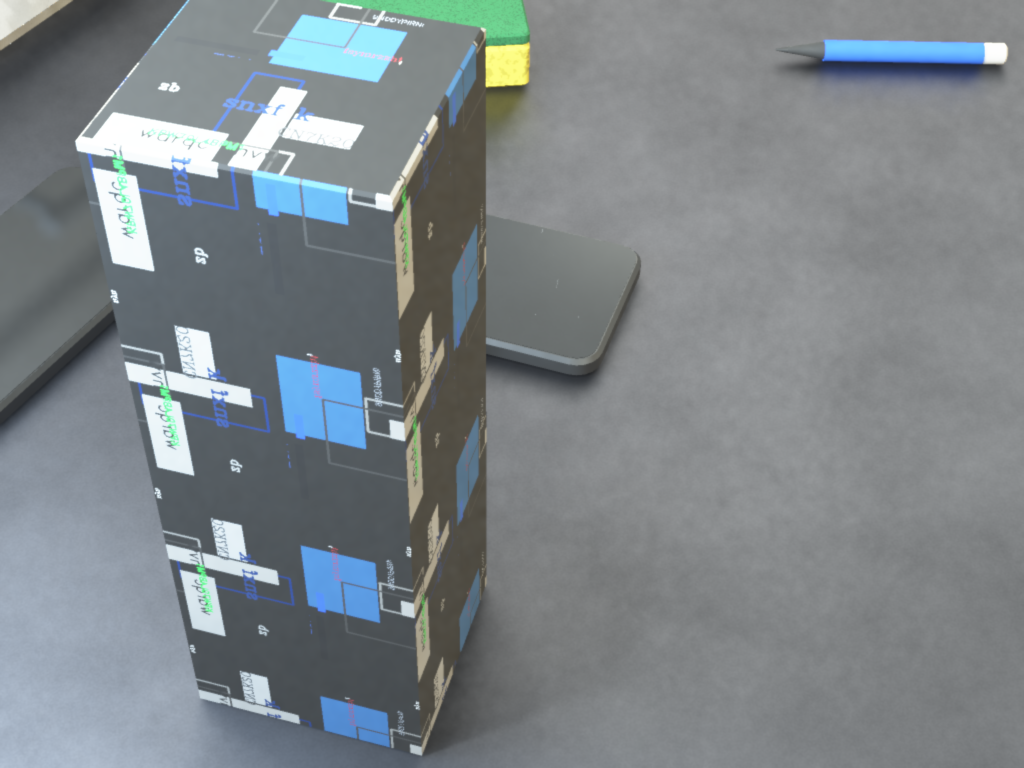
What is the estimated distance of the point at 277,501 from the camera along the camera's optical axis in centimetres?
40.4

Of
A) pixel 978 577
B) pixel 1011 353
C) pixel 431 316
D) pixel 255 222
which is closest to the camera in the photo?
pixel 255 222

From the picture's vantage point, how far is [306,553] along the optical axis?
41.6cm

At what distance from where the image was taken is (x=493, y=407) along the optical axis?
1.873 ft

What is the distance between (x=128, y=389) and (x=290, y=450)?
8.08 inches

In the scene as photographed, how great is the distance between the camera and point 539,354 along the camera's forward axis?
58.0cm

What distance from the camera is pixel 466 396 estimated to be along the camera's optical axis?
42.9cm

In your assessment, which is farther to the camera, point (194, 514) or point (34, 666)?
point (34, 666)

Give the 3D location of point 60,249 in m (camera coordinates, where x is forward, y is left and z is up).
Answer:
(0.616, 0.173, 0.051)

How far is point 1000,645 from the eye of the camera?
19.71 inches

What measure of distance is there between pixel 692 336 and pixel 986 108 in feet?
0.663

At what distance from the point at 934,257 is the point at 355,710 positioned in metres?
0.305

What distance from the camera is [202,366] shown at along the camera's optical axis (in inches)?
14.80

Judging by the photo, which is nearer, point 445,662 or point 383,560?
point 383,560

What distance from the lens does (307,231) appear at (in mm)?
336

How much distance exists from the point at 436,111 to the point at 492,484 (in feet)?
0.725

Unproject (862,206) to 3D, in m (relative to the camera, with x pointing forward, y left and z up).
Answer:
(0.653, -0.142, 0.072)
